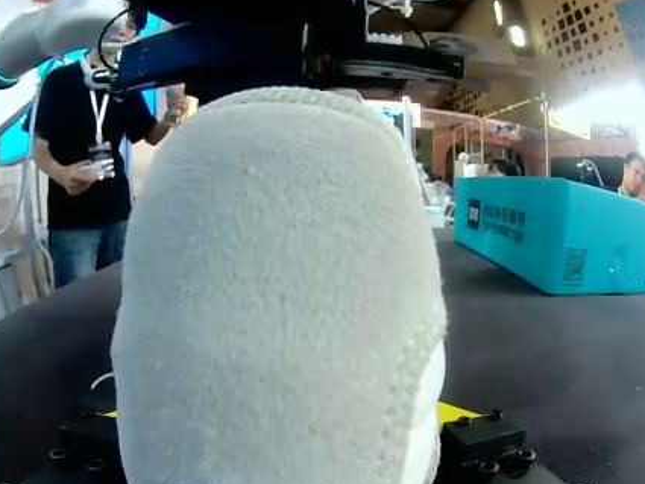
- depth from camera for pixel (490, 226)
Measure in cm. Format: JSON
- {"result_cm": 48.4}
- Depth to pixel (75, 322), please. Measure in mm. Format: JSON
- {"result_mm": 232}
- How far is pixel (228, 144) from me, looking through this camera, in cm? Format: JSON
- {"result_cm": 4.9}
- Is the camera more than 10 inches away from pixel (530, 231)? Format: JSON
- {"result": true}
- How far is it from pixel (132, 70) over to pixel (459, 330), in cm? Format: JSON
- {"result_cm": 27.4}
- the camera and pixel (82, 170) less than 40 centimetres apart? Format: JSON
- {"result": false}
